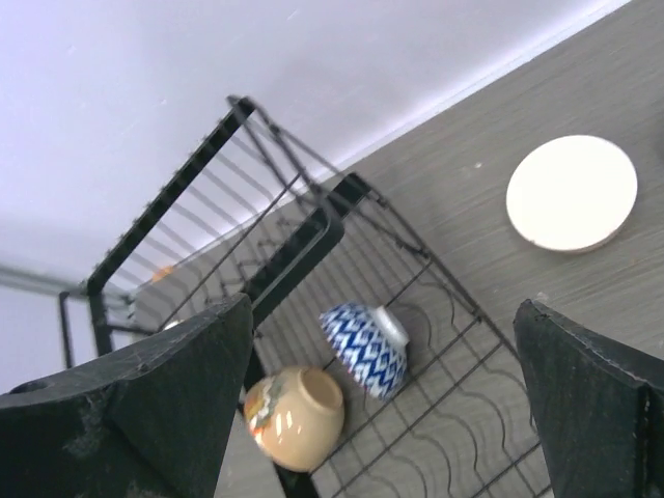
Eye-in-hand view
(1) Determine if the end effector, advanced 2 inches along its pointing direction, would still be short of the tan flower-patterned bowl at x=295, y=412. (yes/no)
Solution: yes
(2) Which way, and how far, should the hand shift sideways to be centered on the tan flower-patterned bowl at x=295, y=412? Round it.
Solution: 4 inches left, approximately.
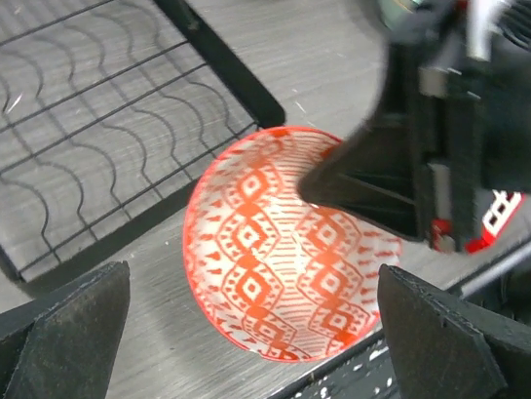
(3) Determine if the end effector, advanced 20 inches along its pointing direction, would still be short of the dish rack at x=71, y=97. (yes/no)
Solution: no
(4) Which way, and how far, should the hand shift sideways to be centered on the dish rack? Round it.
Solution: 8 inches left, approximately.
